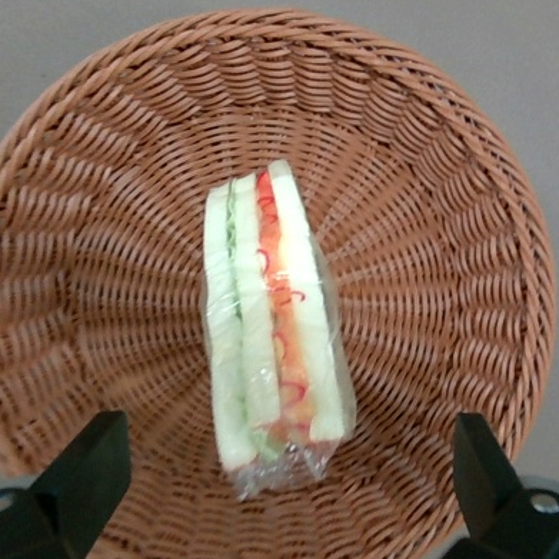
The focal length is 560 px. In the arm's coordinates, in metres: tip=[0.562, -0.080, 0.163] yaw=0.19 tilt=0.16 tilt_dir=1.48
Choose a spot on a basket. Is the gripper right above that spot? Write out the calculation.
Basket: pixel (77, 323)
Where the gripper would land: (298, 385)
Error right in the picture ≈ -0.127 m
Error up in the picture ≈ 0.008 m
Picture right, in the arm's axes = (cos(yaw), sin(yaw)) = (cos(0.19), sin(0.19)) = (0.982, 0.189)
Picture up, in the arm's axes = (-sin(yaw), cos(yaw)) = (-0.189, 0.982)
Move = error right · picture right + error up · picture up = -0.127 · (0.982, 0.189) + 0.008 · (-0.189, 0.982) = (-0.126, -0.016) m
Goal = tip + move = (0.562, -0.080) + (-0.126, -0.016) = (0.436, -0.096) m
Distance to move = √((-0.126)² + (-0.016)²) = 0.127 m
Lined up (within 0.02 m)? 0.127 ≥ 0.02, so no
